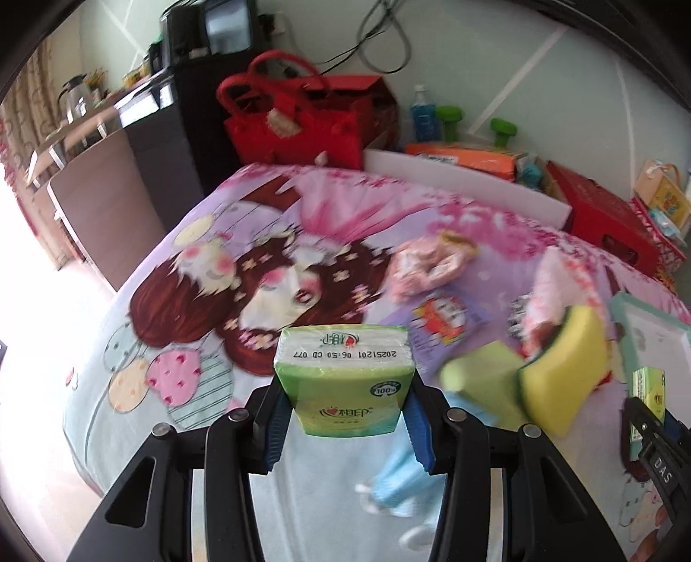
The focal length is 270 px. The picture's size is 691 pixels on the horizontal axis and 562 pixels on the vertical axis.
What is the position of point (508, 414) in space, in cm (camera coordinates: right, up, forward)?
(11.9, -8.5, 15.3)

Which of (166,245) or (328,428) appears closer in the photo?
(328,428)

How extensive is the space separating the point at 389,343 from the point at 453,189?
1.393 feet

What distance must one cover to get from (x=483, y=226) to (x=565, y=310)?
20.4cm

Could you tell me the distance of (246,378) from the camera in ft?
0.689

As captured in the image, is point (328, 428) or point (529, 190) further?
point (529, 190)

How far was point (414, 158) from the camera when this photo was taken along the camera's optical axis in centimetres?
41.4

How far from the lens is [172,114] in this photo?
372 mm

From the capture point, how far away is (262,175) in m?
0.422

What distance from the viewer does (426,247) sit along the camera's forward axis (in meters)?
0.241

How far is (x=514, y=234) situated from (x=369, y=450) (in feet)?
1.140

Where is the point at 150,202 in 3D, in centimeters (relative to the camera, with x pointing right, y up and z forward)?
(-65.1, 31.7, 67.2)

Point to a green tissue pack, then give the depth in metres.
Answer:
(343, 381), 0.089 metres

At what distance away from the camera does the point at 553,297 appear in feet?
0.563

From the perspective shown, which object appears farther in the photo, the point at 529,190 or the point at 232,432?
the point at 529,190

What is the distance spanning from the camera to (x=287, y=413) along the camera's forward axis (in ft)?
0.317

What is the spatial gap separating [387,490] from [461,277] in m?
0.230

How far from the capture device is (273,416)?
7.9 centimetres
